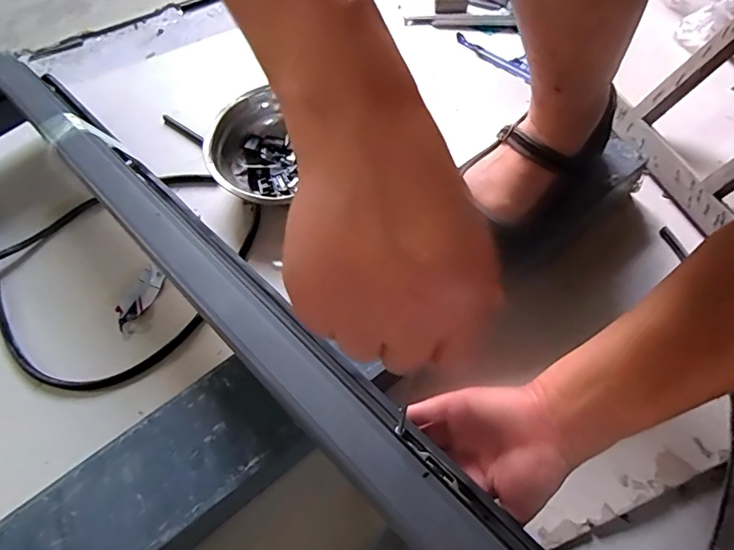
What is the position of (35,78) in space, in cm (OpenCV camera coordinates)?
(-43.5, -25.9, 62.2)

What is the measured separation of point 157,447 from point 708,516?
454 millimetres

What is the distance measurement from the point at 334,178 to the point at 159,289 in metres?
0.43

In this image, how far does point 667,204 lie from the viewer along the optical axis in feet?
1.76

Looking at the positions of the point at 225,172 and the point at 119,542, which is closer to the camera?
the point at 119,542

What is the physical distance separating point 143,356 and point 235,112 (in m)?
0.32

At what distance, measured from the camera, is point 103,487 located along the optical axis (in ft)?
1.25

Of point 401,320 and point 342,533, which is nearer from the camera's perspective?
point 401,320

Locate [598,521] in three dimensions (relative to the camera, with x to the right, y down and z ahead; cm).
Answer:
(18.8, 20.1, 38.8)

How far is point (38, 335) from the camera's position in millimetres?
512

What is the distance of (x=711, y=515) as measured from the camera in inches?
15.24

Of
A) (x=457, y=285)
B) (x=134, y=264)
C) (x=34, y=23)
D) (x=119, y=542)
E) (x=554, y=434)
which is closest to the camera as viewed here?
(x=457, y=285)

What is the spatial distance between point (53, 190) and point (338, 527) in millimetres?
546

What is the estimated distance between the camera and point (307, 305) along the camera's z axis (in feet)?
0.63

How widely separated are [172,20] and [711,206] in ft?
2.86

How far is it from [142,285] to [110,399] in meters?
0.13

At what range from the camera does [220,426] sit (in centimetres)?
39.8

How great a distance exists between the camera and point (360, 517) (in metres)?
0.40

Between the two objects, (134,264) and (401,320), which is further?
(134,264)

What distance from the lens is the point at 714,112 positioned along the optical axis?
0.62 meters

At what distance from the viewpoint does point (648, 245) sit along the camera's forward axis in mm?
517

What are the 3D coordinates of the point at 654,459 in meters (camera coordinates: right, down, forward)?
(0.245, 0.157, 0.407)

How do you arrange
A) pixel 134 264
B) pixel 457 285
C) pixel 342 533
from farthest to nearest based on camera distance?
pixel 134 264, pixel 342 533, pixel 457 285
